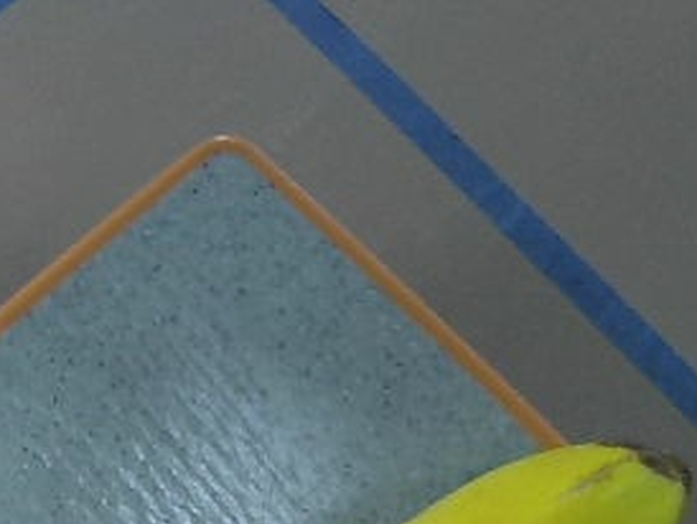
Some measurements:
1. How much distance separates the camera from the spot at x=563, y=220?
31.6 centimetres
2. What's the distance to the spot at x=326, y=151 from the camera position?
31.2 centimetres
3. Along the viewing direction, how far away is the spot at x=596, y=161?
32.1 centimetres
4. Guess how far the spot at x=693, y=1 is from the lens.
33.6 centimetres
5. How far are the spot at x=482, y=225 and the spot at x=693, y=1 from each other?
8.6 centimetres
